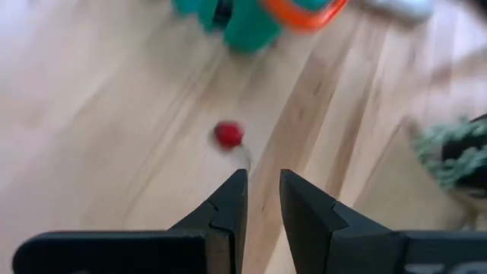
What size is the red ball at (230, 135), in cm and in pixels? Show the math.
Real size: about 2.2 cm
Endpoints: (214, 135), (243, 135)
Size in pixels = 243 - 214 = 29 px
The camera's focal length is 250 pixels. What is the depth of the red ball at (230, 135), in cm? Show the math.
Depth = focal length * real size / size in pixels = 250 * 2.2 / 29 = 19.0 cm
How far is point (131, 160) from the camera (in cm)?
17.6
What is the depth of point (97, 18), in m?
0.193
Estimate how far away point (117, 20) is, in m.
0.199
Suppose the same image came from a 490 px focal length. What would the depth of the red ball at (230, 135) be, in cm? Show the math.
Depth = focal length * real size / size in pixels = 490 * 2.2 / 29 = 37.2 cm
